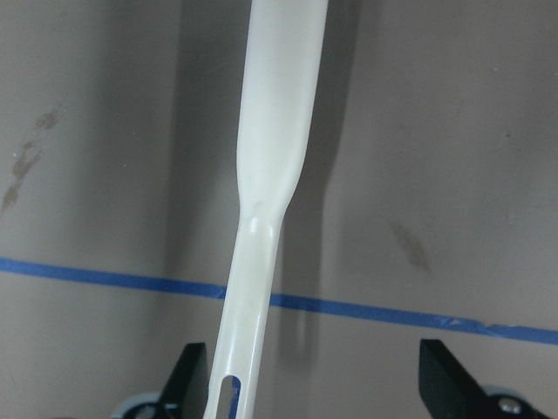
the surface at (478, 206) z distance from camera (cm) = 26.2
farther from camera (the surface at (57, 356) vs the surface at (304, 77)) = surface at (57, 356)
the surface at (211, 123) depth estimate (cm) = 26.5
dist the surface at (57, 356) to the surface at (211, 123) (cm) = 20.7
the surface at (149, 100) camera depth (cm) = 26.6
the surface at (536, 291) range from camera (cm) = 26.8
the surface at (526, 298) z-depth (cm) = 26.9
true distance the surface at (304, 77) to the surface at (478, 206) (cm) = 14.4
